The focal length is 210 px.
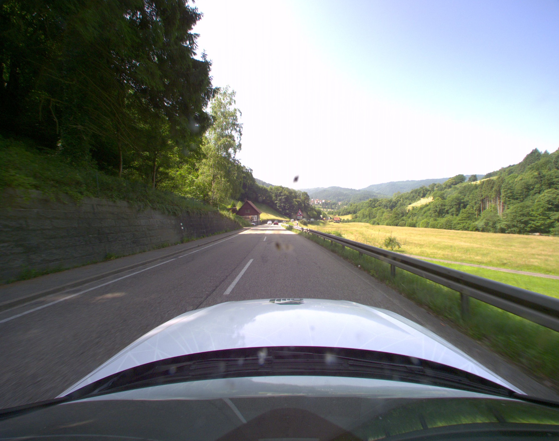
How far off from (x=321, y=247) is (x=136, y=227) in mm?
9274

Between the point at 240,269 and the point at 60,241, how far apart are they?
18.3 feet

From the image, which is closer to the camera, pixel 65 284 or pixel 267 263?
pixel 65 284

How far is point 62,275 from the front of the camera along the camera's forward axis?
5654 millimetres

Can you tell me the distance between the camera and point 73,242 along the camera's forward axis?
267 inches

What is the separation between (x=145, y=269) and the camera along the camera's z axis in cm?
674

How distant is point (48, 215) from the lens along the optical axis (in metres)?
6.28

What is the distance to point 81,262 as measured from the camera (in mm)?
6843

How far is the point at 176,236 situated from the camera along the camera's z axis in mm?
13476

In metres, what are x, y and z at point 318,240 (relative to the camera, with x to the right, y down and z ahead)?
(2.30, 1.37, 13.54)

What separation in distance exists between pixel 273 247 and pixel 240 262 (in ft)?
14.2

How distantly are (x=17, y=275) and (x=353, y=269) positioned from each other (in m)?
8.81

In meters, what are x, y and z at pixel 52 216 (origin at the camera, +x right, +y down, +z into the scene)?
(-7.04, -0.08, 6.37)

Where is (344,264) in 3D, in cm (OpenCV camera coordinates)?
(204, 150, 701)

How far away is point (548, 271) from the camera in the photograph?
1575 inches

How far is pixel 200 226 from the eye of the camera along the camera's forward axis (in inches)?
712

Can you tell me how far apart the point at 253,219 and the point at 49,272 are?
64.5 meters

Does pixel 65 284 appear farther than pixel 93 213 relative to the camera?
No

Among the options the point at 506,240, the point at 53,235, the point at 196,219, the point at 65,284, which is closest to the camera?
the point at 65,284

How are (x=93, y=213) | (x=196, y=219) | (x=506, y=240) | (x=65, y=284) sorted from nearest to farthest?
(x=65, y=284), (x=93, y=213), (x=196, y=219), (x=506, y=240)

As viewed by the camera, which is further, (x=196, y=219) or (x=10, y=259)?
(x=196, y=219)

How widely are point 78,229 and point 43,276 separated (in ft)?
6.28

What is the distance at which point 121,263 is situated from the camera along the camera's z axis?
24.2 ft
